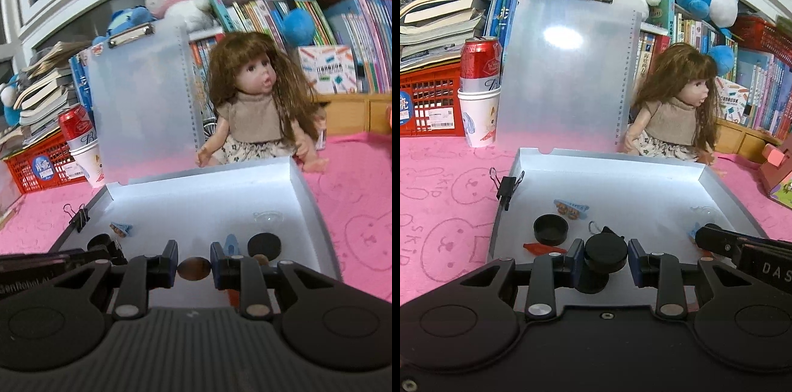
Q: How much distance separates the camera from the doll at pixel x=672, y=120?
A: About 0.363 metres.
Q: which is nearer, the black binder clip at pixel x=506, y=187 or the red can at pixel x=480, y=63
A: The black binder clip.
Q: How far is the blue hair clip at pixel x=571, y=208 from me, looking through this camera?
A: About 0.232 metres.
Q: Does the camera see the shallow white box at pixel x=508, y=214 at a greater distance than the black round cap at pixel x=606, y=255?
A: Yes.
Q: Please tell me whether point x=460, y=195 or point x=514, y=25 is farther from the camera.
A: Point x=514, y=25.
